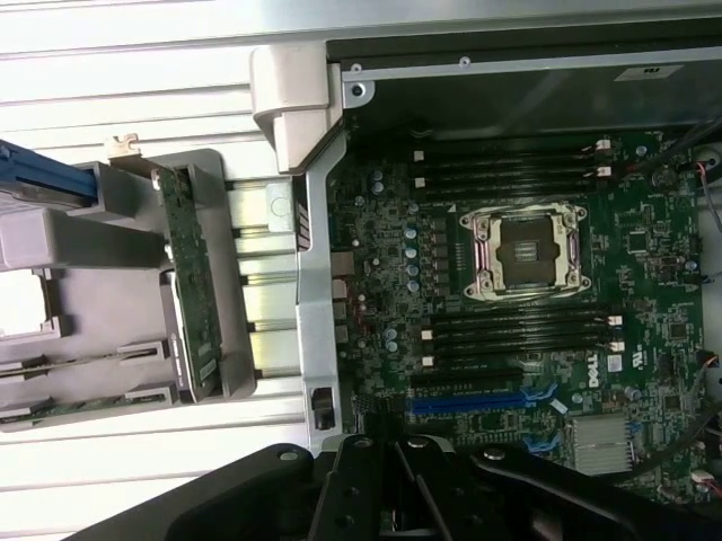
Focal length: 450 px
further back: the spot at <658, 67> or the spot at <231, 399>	The spot at <231, 399>.
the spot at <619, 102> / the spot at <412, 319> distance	20.8 cm.
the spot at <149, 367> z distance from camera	36.0 cm.
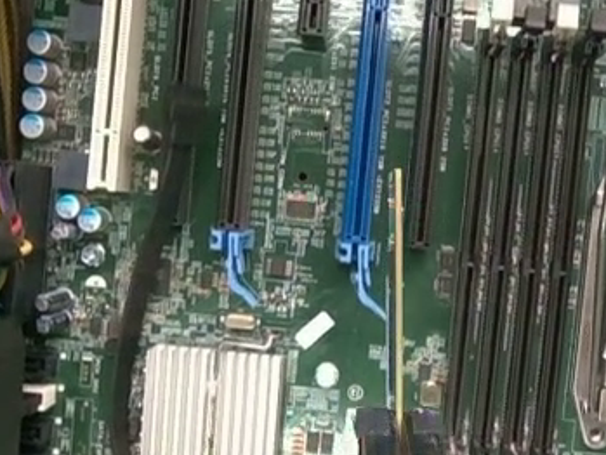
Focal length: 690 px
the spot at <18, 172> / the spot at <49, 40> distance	4.6 cm.
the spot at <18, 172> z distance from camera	21.7 cm.
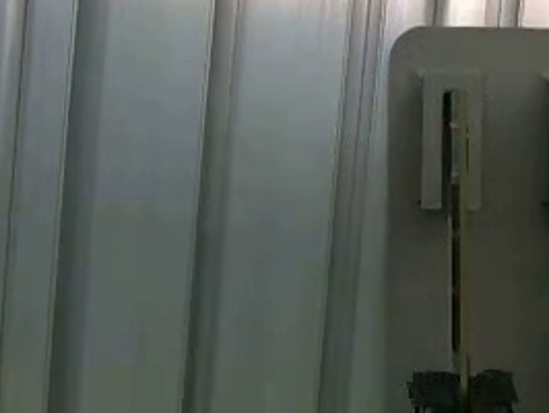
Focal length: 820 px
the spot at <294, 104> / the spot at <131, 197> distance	5.5 cm.
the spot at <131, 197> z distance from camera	24.9 cm.
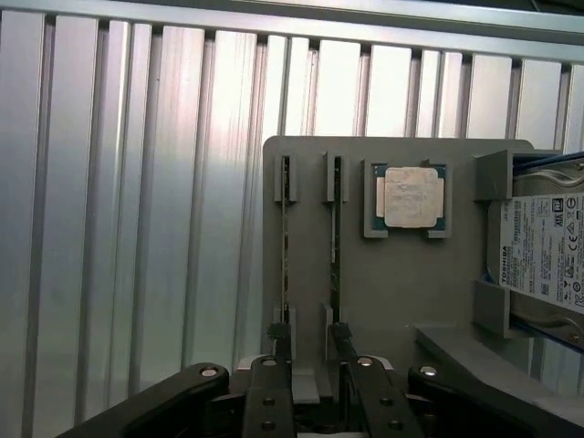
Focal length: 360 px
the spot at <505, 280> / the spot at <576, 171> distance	8.6 cm.
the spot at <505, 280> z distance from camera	24.2 cm.
